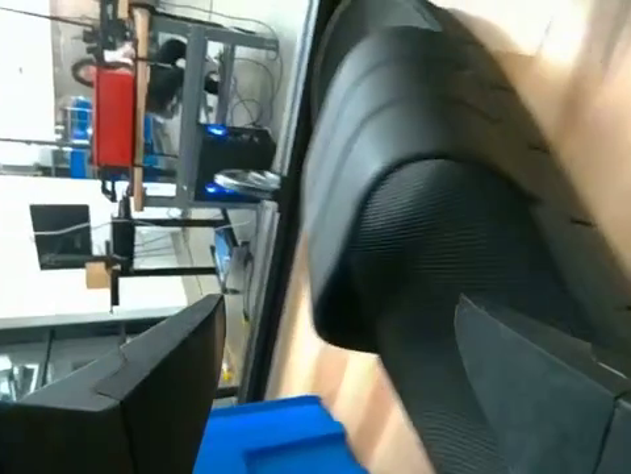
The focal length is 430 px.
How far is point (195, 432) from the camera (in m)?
0.08
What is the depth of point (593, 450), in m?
0.06
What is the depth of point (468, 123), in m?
0.11
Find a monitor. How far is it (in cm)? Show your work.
Pixel: (61, 237)
Edge pixels: (59, 204), (63, 267)
Apparent size = sqrt((63 - 59)^2 + (267 - 204)^2) = 63 px
Physical size ≈ 40.9 cm
Distance = focal length * physical size / apparent size = 430 * 40.9 / 63 = 279.2 cm
